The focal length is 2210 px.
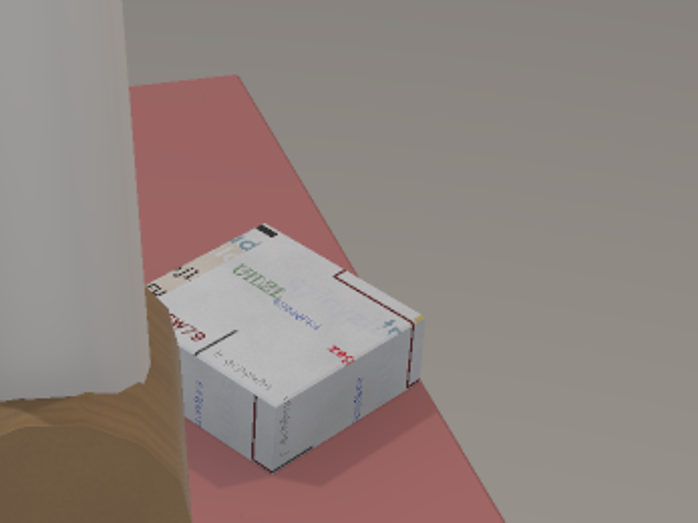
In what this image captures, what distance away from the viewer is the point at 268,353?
701mm

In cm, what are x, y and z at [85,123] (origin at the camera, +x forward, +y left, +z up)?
(40.2, 4.7, 2.5)

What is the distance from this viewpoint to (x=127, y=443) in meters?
0.428

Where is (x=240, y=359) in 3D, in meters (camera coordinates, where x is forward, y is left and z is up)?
(0.698, 0.034, -0.031)

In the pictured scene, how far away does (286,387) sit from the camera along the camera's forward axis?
27.05 inches

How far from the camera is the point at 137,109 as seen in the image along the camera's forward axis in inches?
34.38

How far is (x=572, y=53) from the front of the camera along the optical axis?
8.039 ft

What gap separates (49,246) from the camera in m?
0.411

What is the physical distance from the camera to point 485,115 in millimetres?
2325

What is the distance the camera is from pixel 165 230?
31.68 inches

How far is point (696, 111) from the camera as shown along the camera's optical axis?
7.746 feet
